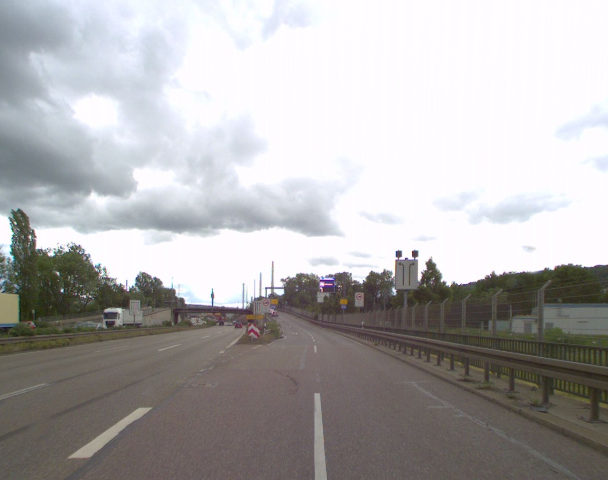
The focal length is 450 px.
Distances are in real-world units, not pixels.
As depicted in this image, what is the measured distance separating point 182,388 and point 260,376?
2650 millimetres

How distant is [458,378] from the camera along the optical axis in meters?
10.6

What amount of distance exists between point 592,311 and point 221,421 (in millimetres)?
6664

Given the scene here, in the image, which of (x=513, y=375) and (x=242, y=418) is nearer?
(x=242, y=418)

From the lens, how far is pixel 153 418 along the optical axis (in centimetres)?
643

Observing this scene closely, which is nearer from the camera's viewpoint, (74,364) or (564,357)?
(564,357)

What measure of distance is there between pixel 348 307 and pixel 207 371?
46.1 m

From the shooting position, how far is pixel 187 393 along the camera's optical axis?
28.9 feet

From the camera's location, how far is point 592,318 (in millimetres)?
7983

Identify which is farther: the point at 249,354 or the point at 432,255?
the point at 432,255

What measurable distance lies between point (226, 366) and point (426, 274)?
16.7m

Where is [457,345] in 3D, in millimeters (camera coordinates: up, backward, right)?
(-2841, -12024, 4154)

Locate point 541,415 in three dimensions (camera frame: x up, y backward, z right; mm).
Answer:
(-2575, -6458, 3531)

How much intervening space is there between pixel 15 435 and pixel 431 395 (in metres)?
7.11

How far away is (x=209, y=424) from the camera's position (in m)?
6.12

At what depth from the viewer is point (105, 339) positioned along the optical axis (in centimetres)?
3427

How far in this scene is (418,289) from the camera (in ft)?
83.1

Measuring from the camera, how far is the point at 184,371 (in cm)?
1305

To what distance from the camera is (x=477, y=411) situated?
23.3 ft

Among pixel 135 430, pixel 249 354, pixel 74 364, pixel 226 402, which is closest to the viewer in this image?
pixel 135 430

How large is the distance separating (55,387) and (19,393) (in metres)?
0.98

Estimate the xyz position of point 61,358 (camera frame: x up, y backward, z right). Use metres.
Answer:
(-5.03, -18.38, -10.48)

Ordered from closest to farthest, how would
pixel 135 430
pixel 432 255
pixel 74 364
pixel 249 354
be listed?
pixel 135 430 < pixel 74 364 < pixel 249 354 < pixel 432 255
